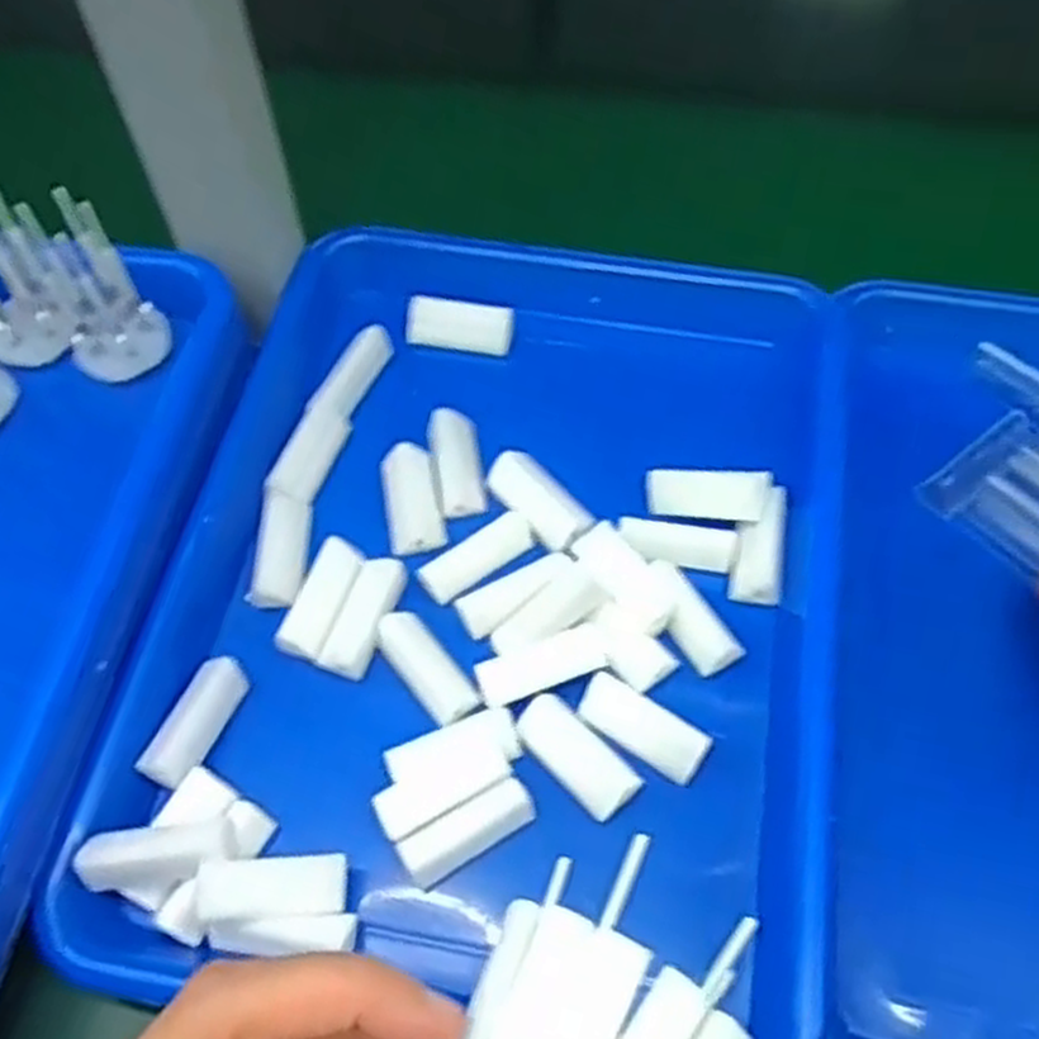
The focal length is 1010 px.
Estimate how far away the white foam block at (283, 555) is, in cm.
40.6
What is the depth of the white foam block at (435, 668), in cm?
37.8
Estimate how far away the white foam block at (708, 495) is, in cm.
40.6
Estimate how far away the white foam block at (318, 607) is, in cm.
39.1
